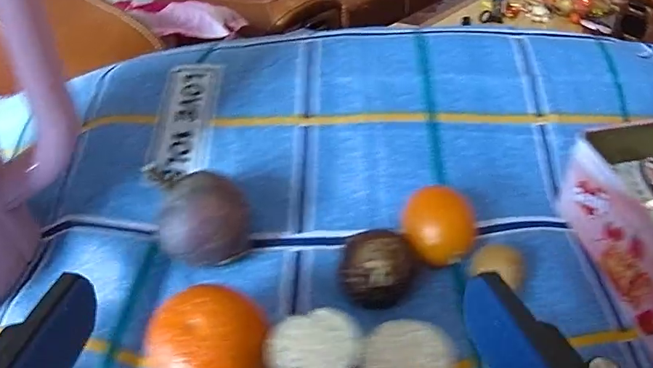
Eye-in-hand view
the dark round fruit near (377, 267) physical width: 3.6 cm
the purple passion fruit near (205, 228) aperture needed: 4.3 cm
farther from lens, the blue cloth or the purple passion fruit near (205, 228): The blue cloth
